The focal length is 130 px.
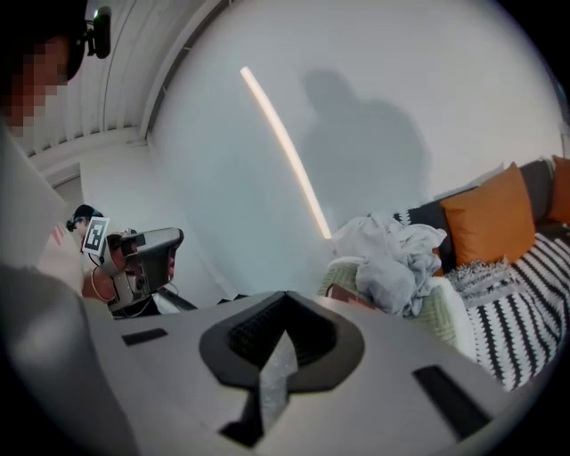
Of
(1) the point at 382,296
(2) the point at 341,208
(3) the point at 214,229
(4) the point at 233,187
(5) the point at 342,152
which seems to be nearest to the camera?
(1) the point at 382,296

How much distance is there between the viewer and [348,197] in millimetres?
596

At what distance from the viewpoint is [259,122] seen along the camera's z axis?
2.038 ft

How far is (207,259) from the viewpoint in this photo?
4.824 feet

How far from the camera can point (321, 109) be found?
1.582 feet

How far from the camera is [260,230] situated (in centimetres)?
92.0

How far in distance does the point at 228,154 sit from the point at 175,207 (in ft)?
3.756

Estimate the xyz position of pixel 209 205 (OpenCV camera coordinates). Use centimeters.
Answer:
(-66.1, -17.3, 105.6)

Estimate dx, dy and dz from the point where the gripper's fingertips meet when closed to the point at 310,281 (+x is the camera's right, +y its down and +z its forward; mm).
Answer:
(174, 354, 817)

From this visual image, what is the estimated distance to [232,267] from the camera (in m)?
1.286

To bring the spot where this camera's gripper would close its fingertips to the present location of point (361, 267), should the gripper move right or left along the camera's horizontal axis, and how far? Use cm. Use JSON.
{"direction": "right", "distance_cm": 21.5}

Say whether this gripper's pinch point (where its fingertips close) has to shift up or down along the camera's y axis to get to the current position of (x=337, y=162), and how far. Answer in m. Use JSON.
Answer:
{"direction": "up", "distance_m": 0.337}

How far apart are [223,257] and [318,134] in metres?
1.312

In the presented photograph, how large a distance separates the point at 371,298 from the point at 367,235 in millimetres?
227

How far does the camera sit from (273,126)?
601mm

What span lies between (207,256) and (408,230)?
5.812ft

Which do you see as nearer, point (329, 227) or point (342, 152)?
point (342, 152)

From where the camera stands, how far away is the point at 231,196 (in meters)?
0.914

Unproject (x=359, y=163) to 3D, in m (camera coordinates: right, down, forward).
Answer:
(0.314, -0.270, 0.517)

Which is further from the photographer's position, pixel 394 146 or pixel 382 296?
pixel 394 146

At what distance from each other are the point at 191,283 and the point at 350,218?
5.800 feet

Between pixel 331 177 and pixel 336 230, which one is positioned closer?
pixel 331 177

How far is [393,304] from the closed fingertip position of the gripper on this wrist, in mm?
343

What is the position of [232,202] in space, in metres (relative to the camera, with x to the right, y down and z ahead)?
(-0.401, -0.167, 0.935)

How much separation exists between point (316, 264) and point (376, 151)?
0.693 m

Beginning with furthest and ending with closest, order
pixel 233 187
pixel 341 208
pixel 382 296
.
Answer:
pixel 233 187 > pixel 341 208 > pixel 382 296

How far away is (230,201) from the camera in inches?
36.98
